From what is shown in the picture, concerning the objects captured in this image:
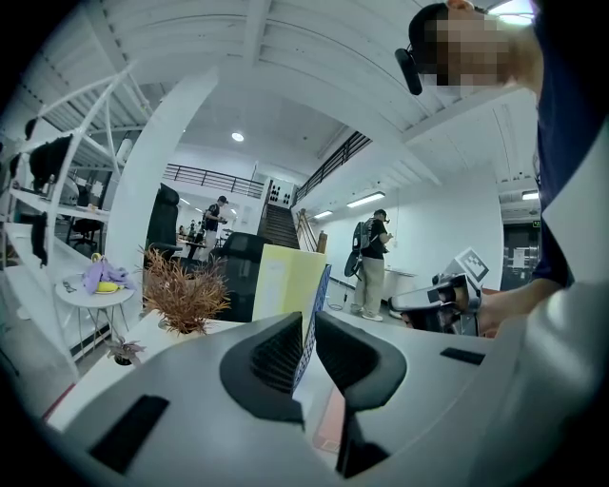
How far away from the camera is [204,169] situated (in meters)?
4.885

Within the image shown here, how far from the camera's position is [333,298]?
2.749 m

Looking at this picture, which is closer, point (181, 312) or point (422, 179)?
point (181, 312)

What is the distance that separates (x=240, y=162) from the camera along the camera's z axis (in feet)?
19.018

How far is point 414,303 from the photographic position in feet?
0.581

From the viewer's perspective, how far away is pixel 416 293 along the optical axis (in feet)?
0.604

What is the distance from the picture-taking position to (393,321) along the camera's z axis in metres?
1.948

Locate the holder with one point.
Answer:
[323,296]

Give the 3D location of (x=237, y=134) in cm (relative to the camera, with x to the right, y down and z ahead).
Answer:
(-274.2, -430.9, 464.1)

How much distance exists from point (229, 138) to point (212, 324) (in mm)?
6935

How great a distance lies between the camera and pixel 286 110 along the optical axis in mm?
3840

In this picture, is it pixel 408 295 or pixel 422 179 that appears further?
pixel 422 179

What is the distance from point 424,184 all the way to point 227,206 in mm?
6831

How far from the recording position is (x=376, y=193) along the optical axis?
2.711m

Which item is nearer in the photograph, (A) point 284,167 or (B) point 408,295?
(B) point 408,295

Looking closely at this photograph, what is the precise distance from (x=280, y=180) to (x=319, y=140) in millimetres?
2892

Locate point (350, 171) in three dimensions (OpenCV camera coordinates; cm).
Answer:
(91.8, -144.6, 270.9)

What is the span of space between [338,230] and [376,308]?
3.191 m
